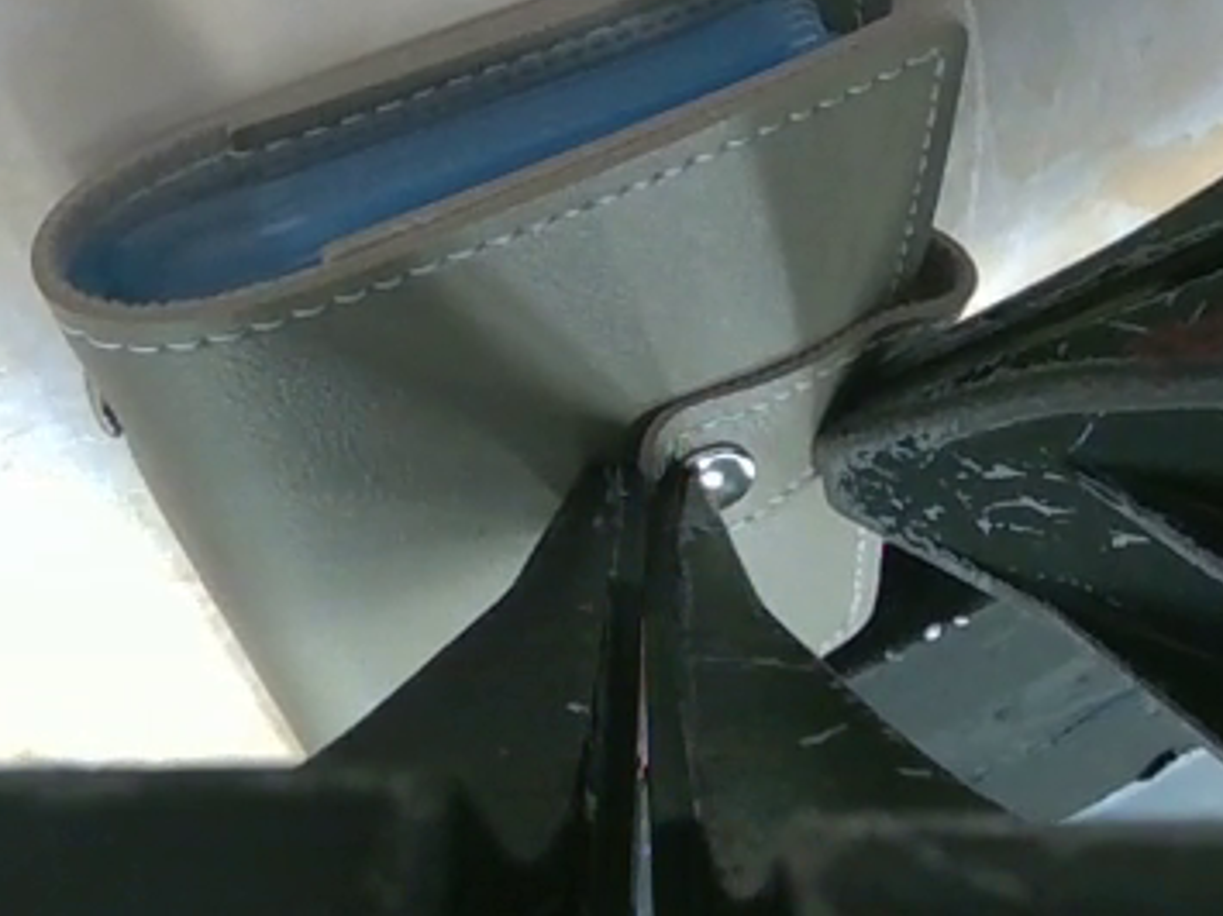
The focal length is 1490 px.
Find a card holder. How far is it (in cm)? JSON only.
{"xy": [546, 246], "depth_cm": 12.0}
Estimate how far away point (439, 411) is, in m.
0.127
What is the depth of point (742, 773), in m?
0.077
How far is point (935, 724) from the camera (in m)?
0.267
